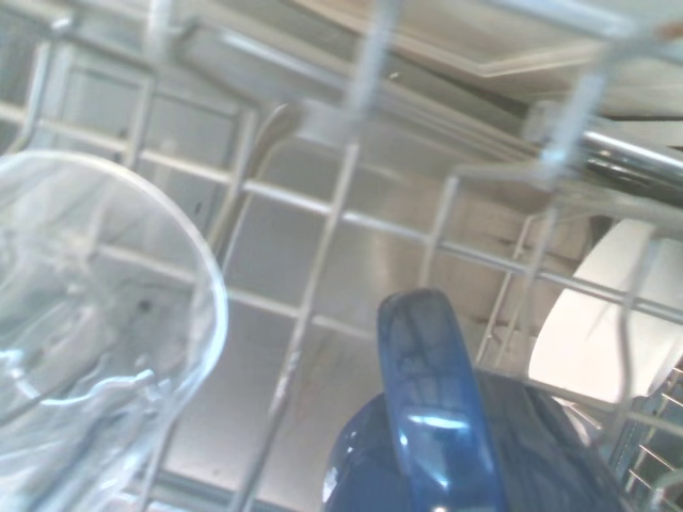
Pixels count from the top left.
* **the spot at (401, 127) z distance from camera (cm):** 42.1
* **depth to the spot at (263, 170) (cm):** 39.7
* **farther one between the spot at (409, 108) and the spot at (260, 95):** spot at (409, 108)
